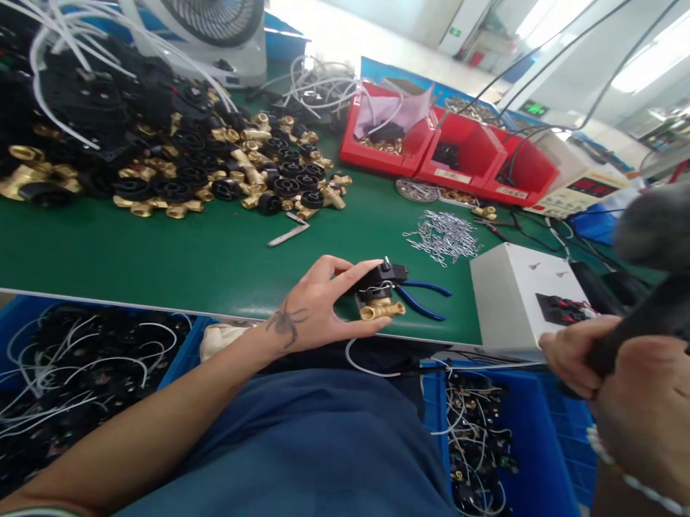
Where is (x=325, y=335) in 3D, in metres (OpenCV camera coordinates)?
(-0.017, 0.092, 0.198)

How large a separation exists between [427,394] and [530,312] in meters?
0.709

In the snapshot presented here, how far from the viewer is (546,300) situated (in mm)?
270

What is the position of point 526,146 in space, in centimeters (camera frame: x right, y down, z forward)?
(46.2, -37.6, 58.5)

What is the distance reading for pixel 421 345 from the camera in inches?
13.97

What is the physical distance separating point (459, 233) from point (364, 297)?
0.310m

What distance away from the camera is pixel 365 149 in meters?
0.442

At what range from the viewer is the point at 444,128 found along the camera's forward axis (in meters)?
0.582

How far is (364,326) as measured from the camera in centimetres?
20.4

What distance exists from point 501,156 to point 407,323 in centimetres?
49.2

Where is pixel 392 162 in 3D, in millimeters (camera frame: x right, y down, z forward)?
(92, -248, 455)

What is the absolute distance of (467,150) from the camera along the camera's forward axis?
0.558 metres

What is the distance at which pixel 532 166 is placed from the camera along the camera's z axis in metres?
0.549

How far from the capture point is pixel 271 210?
343mm

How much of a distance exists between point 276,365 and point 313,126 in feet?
2.114

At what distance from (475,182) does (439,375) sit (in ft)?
2.498

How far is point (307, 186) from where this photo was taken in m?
0.349
